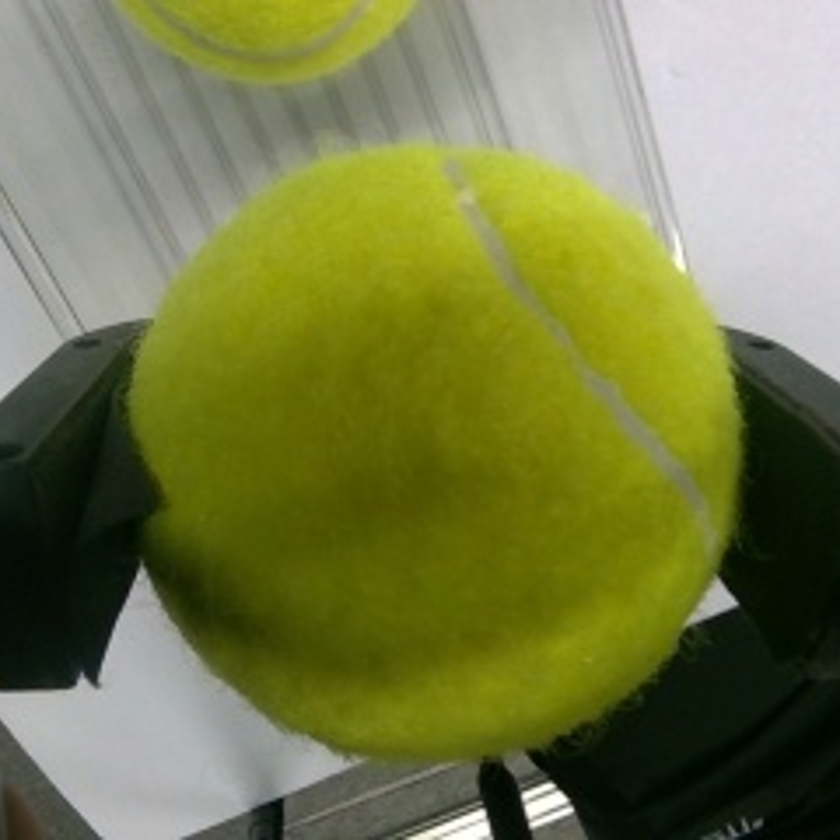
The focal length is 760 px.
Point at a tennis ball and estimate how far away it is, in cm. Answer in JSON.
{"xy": [435, 425], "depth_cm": 6.4}
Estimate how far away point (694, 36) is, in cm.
18.8
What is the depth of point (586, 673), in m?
0.070
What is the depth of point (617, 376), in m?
0.065
